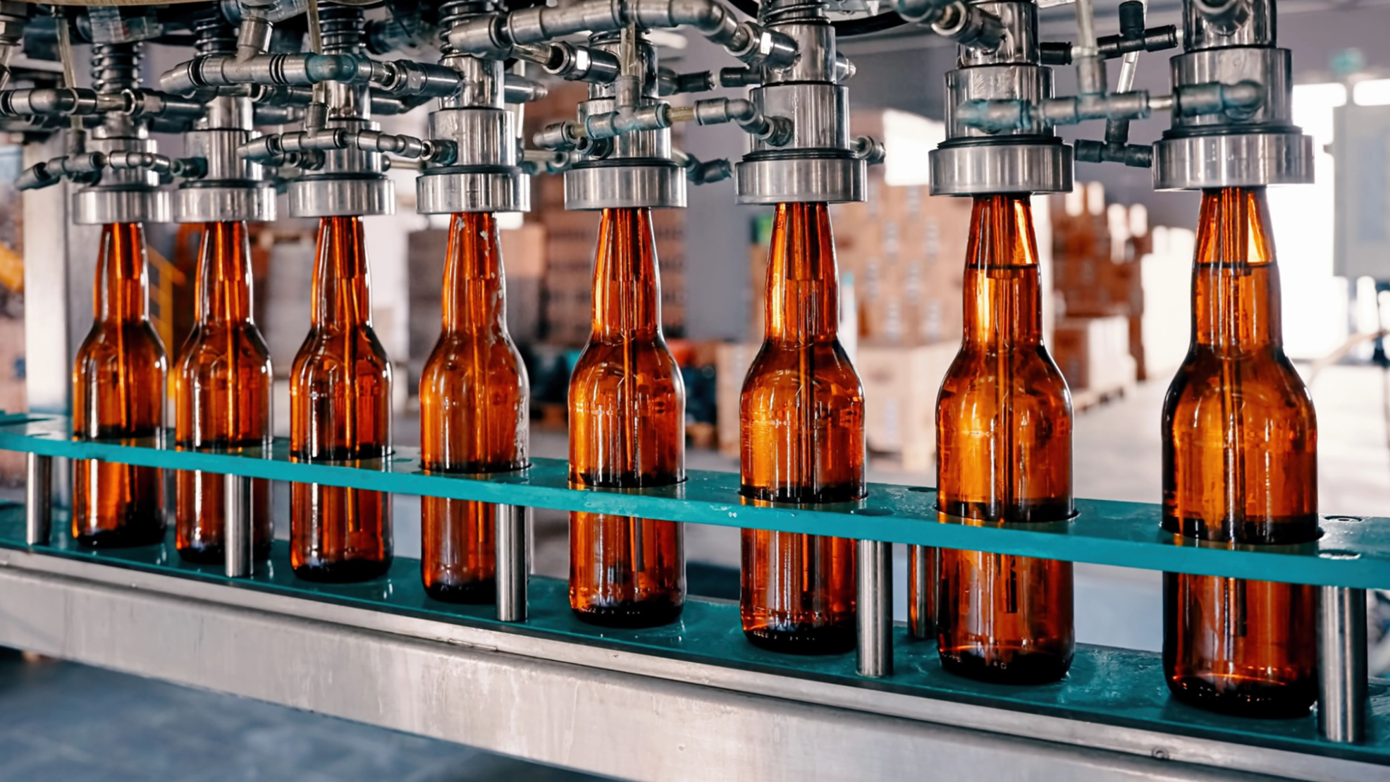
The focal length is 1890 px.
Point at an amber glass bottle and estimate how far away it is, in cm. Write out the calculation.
Position in the image: (1239, 476)
Edges: (1235, 188), (1247, 714)
Size in pixels = √((1247 - 1235)² + (714 - 188)²) = 526 px
Real size ≈ 22.4 cm
Distance from the camera = focal length · real size / size in pixels = 1890 · 22.4 / 526 = 80.5 cm
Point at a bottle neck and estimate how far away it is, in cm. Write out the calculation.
Position in the image: (1235, 273)
Edges: (1233, 188), (1238, 350)
Size in pixels = √((1238 - 1233)² + (350 - 188)²) = 162 px
Real size ≈ 6.9 cm
Distance from the camera = focal length · real size / size in pixels = 1890 · 6.9 / 162 = 80.5 cm
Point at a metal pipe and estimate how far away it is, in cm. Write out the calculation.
Position in the image: (1341, 664)
Edges: (1341, 587), (1343, 743)
Size in pixels = √((1343 - 1341)² + (743 - 587)²) = 156 px
Real size ≈ 6.3 cm
Distance from the camera = focal length · real size / size in pixels = 1890 · 6.3 / 156 = 76.3 cm
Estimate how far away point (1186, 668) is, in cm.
81.8
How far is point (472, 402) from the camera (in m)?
1.00
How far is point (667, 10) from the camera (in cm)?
77.7
